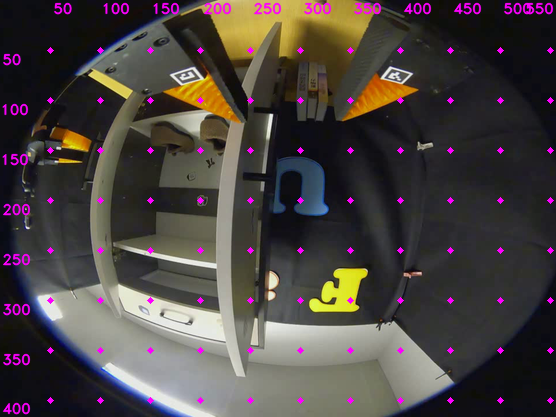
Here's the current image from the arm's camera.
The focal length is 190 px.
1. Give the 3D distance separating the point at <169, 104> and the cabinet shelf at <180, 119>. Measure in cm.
27.1 cm
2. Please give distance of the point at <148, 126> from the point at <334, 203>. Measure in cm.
91.7 cm
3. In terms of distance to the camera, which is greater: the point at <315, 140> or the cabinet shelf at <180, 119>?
The point at <315, 140>
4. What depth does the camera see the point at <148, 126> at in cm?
47.7 cm
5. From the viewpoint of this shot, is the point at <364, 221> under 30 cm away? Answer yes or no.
No
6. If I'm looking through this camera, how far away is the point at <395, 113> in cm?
74.9 cm
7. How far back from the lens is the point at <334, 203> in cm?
90.5 cm
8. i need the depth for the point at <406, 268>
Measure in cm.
77.1 cm
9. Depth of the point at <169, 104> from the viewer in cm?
56.8 cm
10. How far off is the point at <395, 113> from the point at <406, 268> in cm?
97.4 cm
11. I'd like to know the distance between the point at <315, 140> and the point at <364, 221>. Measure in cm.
54.7 cm
